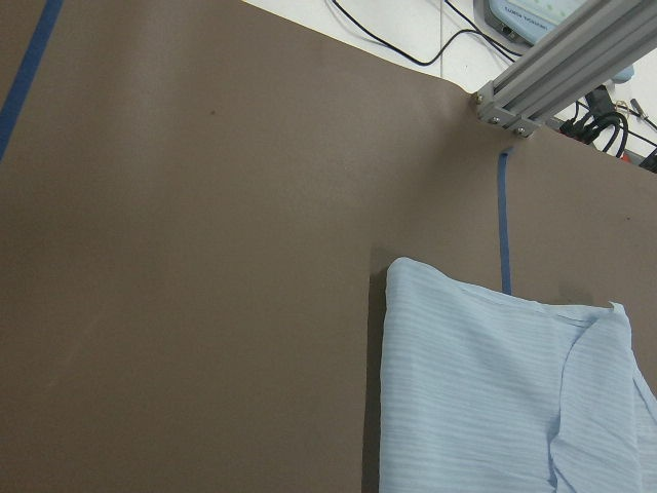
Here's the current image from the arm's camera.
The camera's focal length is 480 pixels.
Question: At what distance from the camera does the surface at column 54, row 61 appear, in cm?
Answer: 31.9

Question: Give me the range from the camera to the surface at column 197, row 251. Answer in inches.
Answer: 12.6

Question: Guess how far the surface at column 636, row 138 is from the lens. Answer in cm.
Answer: 77.6

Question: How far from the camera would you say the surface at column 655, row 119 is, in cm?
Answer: 83.2

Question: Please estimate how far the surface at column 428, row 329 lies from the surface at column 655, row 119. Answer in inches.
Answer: 29.2

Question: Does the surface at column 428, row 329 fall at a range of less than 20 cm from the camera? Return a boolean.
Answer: False

